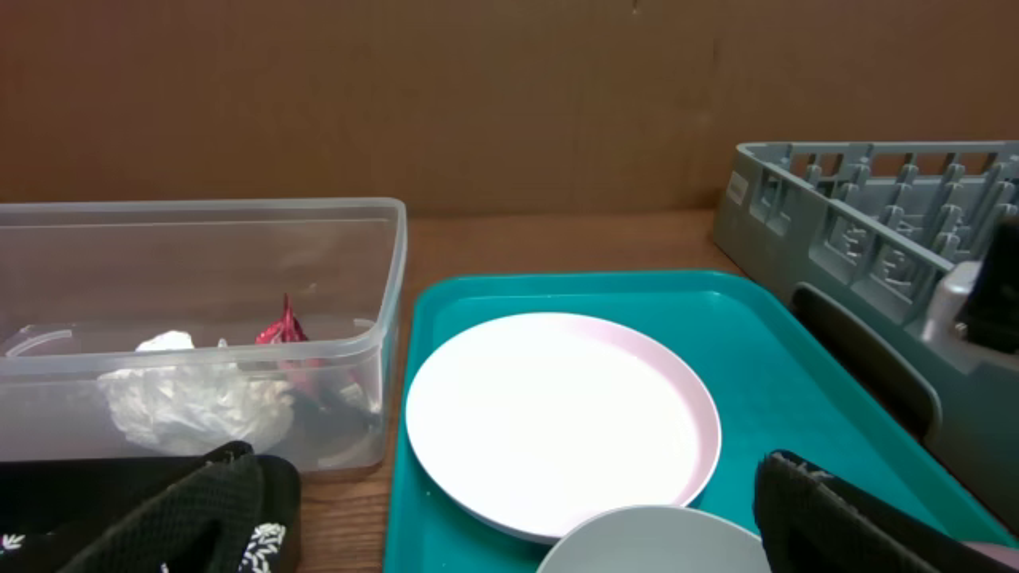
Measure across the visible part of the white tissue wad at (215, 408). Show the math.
True size ≈ 8.1 cm
Opposite edges: (112, 414), (290, 404)
Apparent size = sqrt((290 - 112)^2 + (414 - 404)^2) = 178 px
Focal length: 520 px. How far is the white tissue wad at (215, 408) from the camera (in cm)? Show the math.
Distance = focal length * true size / apparent size = 520 * 8.1 / 178 = 23.7 cm
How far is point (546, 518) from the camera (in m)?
0.261
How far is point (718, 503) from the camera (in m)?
0.277
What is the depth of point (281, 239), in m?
0.381
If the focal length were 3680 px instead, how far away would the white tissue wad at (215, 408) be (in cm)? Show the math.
Distance = focal length * true size / apparent size = 3680 * 8.1 / 178 = 167.5 cm
